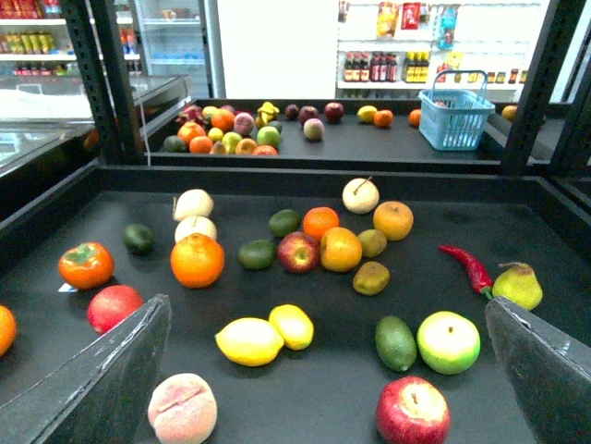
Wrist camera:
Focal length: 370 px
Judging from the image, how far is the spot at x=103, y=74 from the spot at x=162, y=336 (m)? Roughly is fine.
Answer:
1.14 m.
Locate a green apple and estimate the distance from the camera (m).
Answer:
x=448, y=341, 0.50 m
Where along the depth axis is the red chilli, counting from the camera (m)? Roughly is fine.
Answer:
0.69 m.
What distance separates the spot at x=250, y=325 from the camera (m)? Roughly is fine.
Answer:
0.53 m.
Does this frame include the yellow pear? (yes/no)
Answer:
Yes.
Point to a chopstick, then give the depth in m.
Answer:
I'd need a view that shows the chopstick, and this one doesn't.
